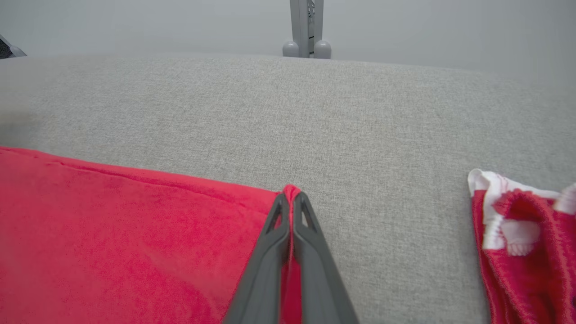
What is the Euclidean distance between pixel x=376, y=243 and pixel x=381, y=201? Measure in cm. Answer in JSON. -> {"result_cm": 3}
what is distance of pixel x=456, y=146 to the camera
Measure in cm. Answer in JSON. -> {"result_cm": 17}
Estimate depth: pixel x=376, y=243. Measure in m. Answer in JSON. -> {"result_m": 0.13}
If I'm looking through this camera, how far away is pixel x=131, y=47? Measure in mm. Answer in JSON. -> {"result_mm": 576}
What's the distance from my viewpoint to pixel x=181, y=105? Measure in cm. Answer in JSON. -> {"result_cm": 22}
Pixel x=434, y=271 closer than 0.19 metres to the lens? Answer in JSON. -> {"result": true}
